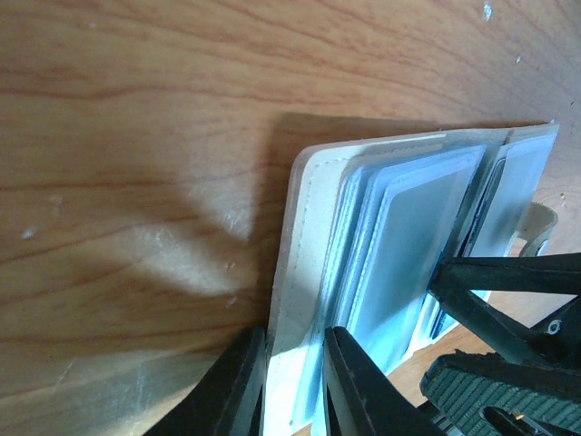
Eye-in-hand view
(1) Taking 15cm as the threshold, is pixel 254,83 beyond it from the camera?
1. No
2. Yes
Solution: 1
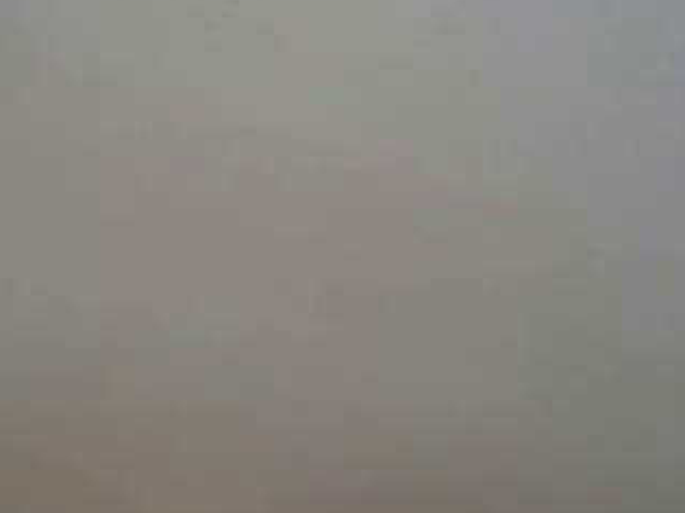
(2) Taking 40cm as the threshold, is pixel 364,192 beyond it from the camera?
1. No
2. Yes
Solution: 2
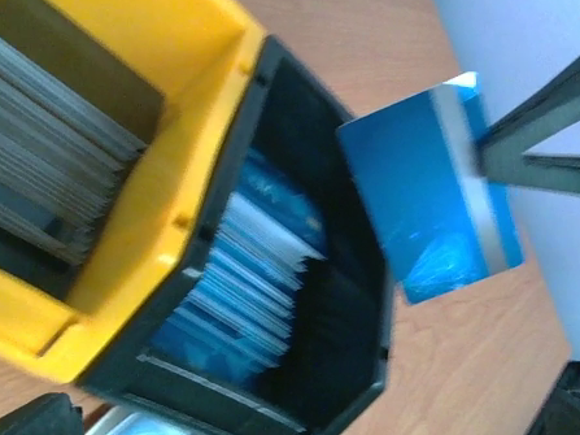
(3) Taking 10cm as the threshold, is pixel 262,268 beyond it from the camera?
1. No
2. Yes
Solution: 2
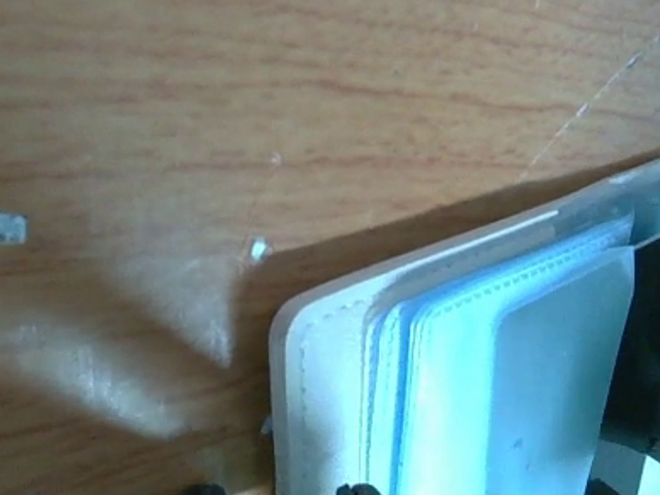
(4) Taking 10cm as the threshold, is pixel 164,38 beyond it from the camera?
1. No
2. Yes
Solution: 1
